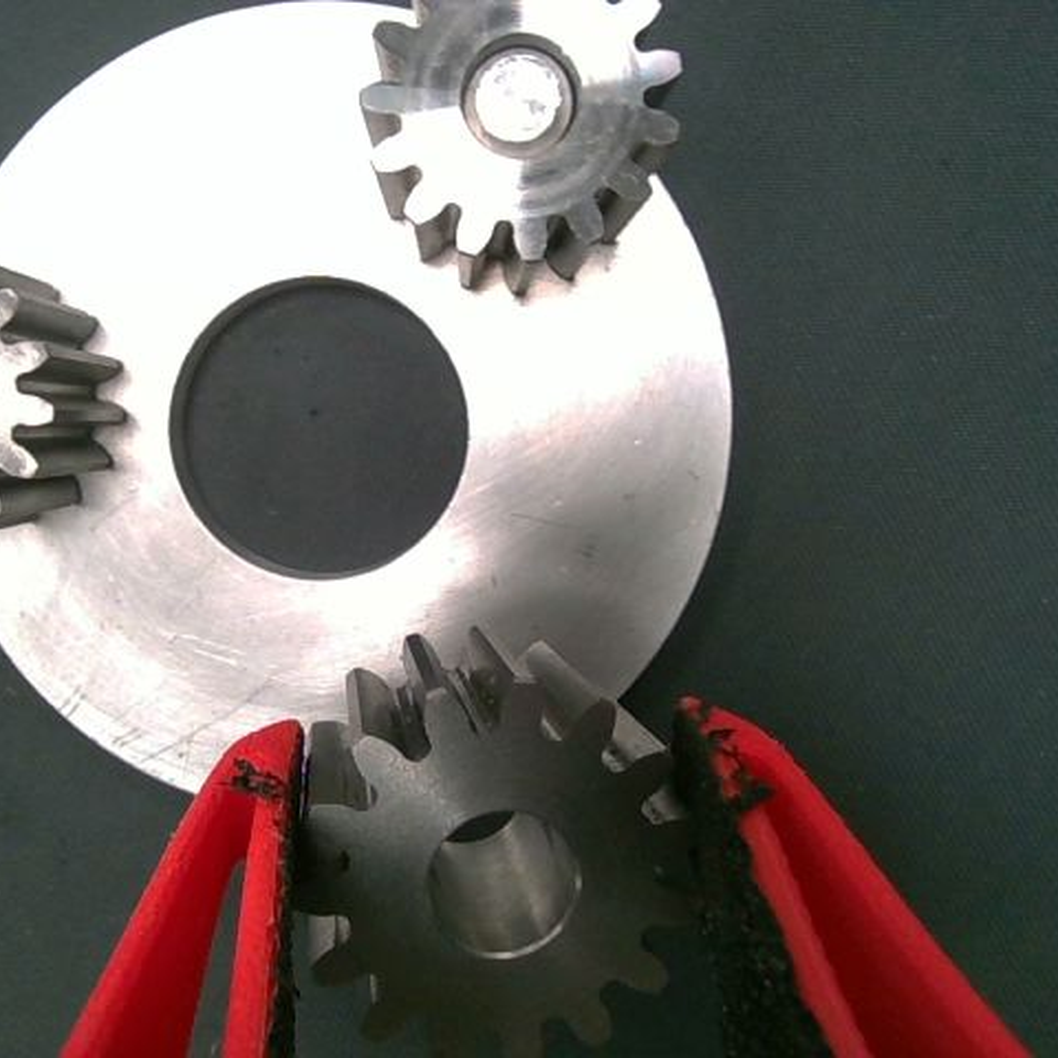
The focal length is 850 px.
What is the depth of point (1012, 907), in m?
0.15
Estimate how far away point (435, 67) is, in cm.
11.0
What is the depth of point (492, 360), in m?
0.14
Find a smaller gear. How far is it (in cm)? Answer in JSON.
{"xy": [521, 142], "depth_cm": 11.2}
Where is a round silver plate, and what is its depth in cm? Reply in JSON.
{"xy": [201, 175], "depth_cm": 13.8}
